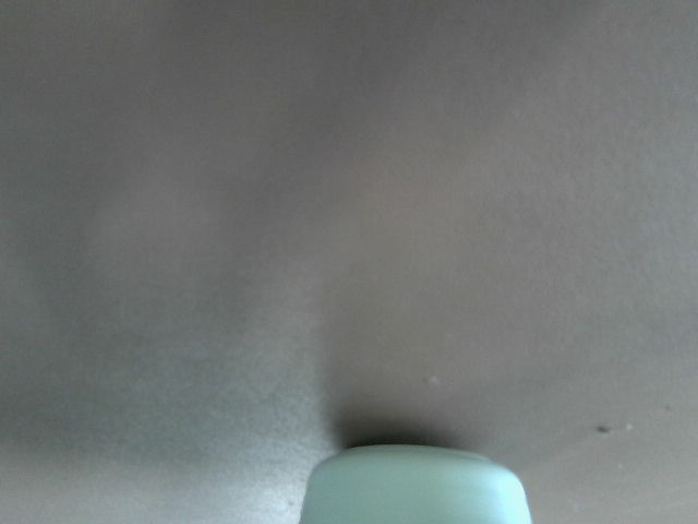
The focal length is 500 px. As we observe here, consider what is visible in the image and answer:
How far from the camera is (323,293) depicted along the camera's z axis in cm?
9.9

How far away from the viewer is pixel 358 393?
0.13 meters

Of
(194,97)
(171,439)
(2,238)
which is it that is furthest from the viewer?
(171,439)

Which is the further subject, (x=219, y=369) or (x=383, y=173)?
(x=219, y=369)

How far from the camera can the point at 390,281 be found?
0.10 m

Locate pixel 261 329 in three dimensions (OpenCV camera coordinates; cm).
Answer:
(-1.9, 1.5, 10.7)

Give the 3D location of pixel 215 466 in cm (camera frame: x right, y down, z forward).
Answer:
(-4.4, 6.7, 16.3)

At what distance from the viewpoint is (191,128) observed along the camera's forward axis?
72mm

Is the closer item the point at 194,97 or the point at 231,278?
the point at 194,97

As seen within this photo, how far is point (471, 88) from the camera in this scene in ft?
0.22

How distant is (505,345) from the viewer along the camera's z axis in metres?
0.11

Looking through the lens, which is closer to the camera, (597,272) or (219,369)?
(597,272)

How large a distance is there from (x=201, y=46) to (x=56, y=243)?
49mm

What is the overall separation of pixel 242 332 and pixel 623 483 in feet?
0.47

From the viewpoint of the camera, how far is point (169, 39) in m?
0.06

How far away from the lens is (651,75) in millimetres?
66

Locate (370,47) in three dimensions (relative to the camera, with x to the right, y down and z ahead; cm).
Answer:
(0.2, -2.7, 6.3)

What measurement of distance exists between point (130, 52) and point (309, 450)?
0.12m

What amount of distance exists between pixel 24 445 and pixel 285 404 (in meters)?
0.09

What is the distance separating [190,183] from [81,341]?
0.185ft

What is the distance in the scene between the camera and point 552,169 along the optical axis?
0.08 m

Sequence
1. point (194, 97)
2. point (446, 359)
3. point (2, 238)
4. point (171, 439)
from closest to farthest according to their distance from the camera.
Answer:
point (194, 97) → point (2, 238) → point (446, 359) → point (171, 439)

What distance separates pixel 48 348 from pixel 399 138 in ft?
0.31
